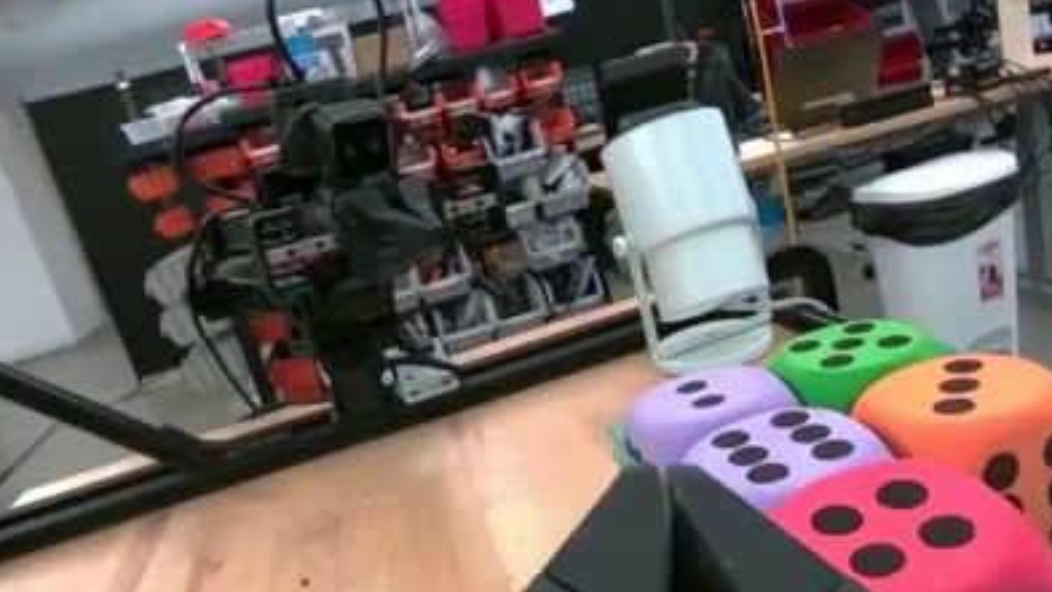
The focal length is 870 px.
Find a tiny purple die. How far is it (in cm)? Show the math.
Position in the image: (710, 397)
Endpoints: (630, 441), (767, 373)
Span in the image = √((767 − 630)² + (441 − 373)²) = 153 px
Real span ≈ 7.7 cm
Depth = focal length × real span ÷ span in the image = 870 × 7.7 ÷ 153 = 43.8 cm
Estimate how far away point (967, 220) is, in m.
2.235
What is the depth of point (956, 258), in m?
2.254
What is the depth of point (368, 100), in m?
0.618
